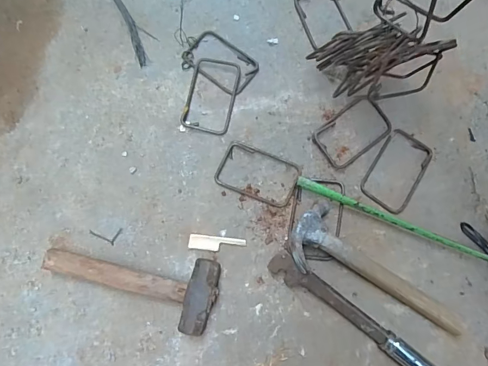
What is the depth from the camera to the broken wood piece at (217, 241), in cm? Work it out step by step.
Opposite edges: (188, 240), (245, 246)
True size parallel to the image plane: about 8.2 cm
Apparent size = sqrt((245 - 188)^2 + (246 - 240)^2) = 57 px
Focal length: about 380 px
Distance from the camera = focal length * true size / apparent size = 380 * 8.2 / 57 = 54.7 cm
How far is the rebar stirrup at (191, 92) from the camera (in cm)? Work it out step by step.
Opposite edges: (220, 60), (202, 132)
True size parallel to the image plane: about 11.6 cm
Apparent size = sqrt((220 - 202)^2 + (132 - 60)^2) = 74 px
Distance from the camera = focal length * true size / apparent size = 380 * 11.6 / 74 = 59.6 cm
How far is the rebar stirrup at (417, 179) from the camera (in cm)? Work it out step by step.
Opposite edges: (416, 138), (377, 204)
True size parallel to the image plane: about 11.4 cm
Apparent size = sqrt((416 - 377)^2 + (204 - 138)^2) = 77 px
Distance from the camera = focal length * true size / apparent size = 380 * 11.4 / 77 = 56.3 cm
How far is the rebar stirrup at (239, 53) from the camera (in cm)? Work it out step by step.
Opposite edges: (188, 42), (253, 78)
True size parallel to the image plane: about 12.0 cm
Apparent size = sqrt((253 - 188)^2 + (78 - 42)^2) = 74 px
Distance from the camera = focal length * true size / apparent size = 380 * 12.0 / 74 = 61.6 cm
